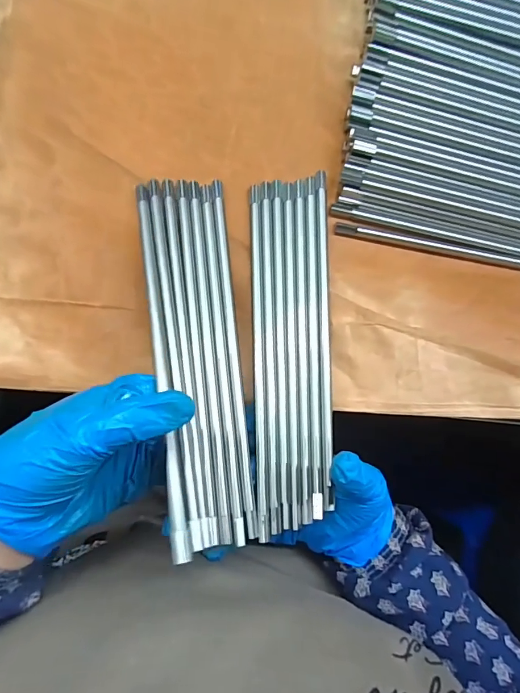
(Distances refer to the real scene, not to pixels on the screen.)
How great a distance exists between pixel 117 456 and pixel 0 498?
0.060 meters

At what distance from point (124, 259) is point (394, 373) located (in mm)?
199

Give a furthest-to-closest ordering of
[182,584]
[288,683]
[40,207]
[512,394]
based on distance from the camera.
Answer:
1. [512,394]
2. [40,207]
3. [182,584]
4. [288,683]

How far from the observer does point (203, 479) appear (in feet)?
0.805

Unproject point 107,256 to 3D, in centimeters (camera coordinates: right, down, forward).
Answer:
(-9.9, -5.8, 27.8)

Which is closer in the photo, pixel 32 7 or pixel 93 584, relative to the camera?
pixel 93 584

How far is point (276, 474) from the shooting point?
265 millimetres

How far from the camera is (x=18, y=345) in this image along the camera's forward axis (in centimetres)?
27.1

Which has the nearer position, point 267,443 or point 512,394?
point 267,443

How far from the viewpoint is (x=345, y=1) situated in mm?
334

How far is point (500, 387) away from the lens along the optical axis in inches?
11.82

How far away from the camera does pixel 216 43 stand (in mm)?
314

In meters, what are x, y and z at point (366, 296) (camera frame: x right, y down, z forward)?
(0.076, -0.036, 0.306)

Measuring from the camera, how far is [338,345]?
0.979 feet

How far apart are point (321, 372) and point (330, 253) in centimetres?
8.9

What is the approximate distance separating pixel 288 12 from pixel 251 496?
1.125ft

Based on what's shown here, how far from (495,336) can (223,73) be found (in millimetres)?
272

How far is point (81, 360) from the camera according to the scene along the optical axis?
27.1 centimetres

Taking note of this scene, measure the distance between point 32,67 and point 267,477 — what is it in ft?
1.002

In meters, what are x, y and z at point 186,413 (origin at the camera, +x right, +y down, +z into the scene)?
(-0.036, 0.033, 0.202)

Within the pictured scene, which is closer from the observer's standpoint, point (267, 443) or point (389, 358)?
point (267, 443)

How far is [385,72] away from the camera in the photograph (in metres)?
0.307

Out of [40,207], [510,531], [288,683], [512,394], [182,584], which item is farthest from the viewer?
[510,531]
